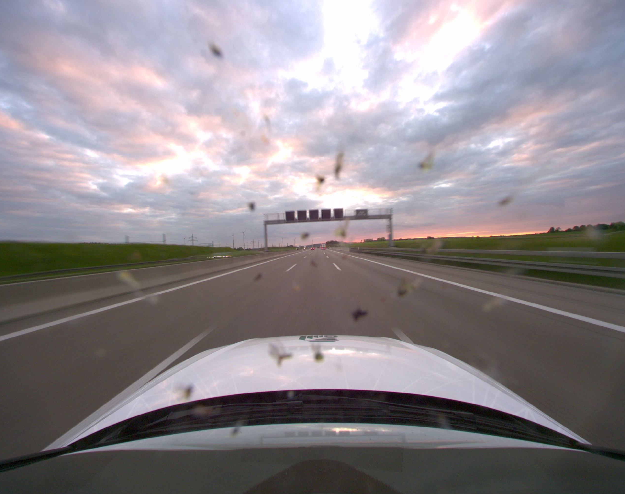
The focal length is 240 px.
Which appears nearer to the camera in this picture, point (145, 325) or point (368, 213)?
point (145, 325)

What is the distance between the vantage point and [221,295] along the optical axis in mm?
8415

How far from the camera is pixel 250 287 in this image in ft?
32.1

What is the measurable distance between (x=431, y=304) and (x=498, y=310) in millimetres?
1448

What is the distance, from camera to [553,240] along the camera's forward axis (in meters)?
12.9

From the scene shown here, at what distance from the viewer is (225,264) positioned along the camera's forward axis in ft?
58.7

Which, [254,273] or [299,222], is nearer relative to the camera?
[254,273]

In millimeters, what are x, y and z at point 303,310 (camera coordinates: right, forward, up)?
(-219, 6053, -1595)

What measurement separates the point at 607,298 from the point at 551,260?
17.0 feet

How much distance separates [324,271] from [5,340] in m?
13.1

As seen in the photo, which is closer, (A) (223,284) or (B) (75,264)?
(A) (223,284)

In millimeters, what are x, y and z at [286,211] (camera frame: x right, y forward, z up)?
(-3937, 36377, 5398)

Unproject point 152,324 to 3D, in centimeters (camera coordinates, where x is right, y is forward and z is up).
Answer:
(-347, 520, -166)

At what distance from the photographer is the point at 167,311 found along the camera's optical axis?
633 cm

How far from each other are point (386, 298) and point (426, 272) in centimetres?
772

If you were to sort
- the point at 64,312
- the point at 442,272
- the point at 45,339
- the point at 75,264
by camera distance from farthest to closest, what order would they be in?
the point at 75,264 → the point at 442,272 → the point at 64,312 → the point at 45,339

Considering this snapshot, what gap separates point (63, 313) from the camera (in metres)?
6.37

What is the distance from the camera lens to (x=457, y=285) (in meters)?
9.04

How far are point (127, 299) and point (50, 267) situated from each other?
2781 cm

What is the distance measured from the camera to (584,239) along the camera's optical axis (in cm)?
1112

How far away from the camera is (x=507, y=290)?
789 cm

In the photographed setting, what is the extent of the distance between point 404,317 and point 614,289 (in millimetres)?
7536

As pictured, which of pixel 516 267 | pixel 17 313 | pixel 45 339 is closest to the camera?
pixel 45 339
